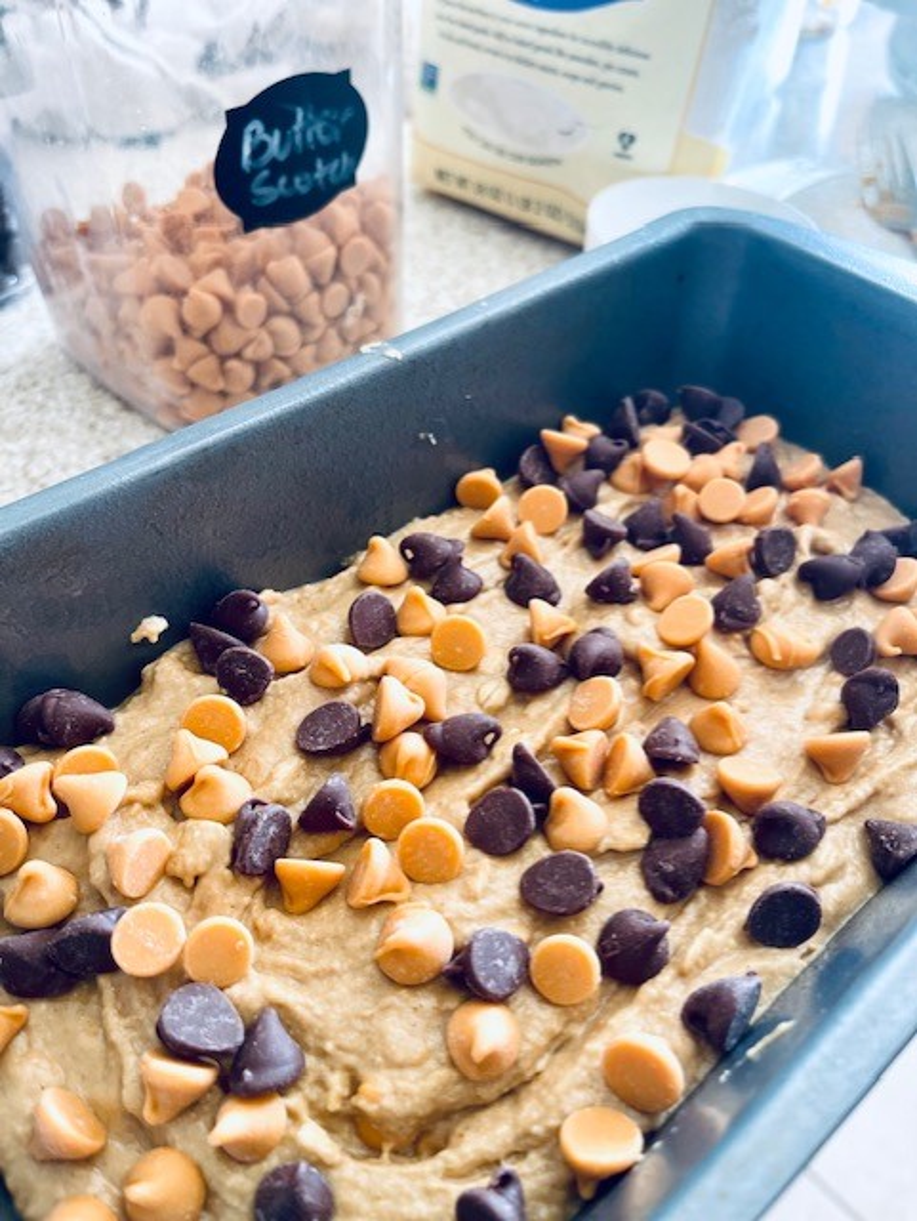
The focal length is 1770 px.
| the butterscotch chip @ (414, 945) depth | 0.214 m |
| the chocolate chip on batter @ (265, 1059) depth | 0.207 m |
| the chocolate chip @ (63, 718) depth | 0.235 m |
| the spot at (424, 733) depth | 0.241 m |
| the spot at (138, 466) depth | 0.236 m |
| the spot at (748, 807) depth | 0.238 m |
